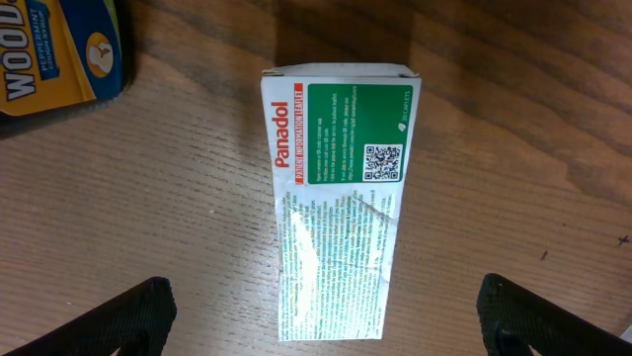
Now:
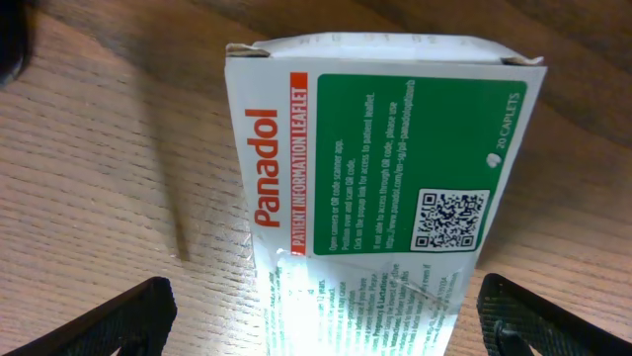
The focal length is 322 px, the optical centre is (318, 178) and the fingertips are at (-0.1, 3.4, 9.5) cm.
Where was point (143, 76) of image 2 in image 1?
[203, 90]
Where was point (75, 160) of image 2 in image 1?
[151, 144]
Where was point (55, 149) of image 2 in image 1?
[140, 137]
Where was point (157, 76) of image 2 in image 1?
[211, 89]
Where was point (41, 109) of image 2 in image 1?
[135, 111]
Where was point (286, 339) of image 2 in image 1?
[293, 243]
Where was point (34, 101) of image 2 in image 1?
[131, 106]
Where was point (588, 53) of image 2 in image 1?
[466, 71]
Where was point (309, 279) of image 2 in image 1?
[305, 199]
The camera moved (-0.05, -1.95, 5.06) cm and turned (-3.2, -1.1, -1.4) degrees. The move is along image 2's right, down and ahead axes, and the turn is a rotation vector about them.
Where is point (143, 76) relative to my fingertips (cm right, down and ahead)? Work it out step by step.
Same point in image 1: (203, 90)
Lens distortion: small
Without the rotation = (203, 90) rotated by (3.2, 1.1, 1.4) degrees = (210, 68)
Parallax in x = 210 − 143 = 67 px
Pixels from centre = 210 − 318 = -108 px
Depth = (focal length × move right − pixels from centre × move ahead) / parallax = (322 × (-0.05) − (-108) × 5.06) / 67 = (-16.1 − (-546.48)) / 67 = 530.38 / 67 = 7.9 cm
Right of the camera = (x − centre x) × depth / focal length = (143 − 318) × 7.9 / 322 = -4.3 cm
Down from the camera = (y − centre y) × depth / focal length = (76 − 178) × 7.9 / 322 = -2.5 cm
From the fingertips = (right, down, depth) − fingertips = (-4.3, -2.5, 7.9) − (-0.1, 3.4, 9.5) = (-4.2, -5.9, -1.6) cm
Between the fingers? no
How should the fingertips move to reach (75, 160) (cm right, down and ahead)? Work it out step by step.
Same point in image 1: (151, 144)
Lens distortion: small
Without the rotation = (151, 144) rotated by (3.2, 1.1, 1.4) degrees = (159, 122)
Parallax in x = 159 − 75 = 84 px
Pixels from centre = 159 − 318 = -159 px
Depth = (focal length × move right − pixels from centre × move ahead) / parallax = (322 × (-0.05) − (-159) × 5.06) / 84 = (-16.1 − (-804.54)) / 84 = 788.44 / 84 = 9.4 cm
Right of the camera = (x − centre x) × depth / focal length = (75 − 318) × 9.4 / 322 = -7.1 cm
Down from the camera = (y − centre y) × depth / focal length = (160 − 178) × 9.4 / 322 = -0.5 cm
From the fingertips = (right, down, depth) − fingertips = (-7.1, -0.5, 9.4) − (-0.1, 3.4, 9.5) = (-7.0, -3.9, -0.1) cm
Between the fingers? no
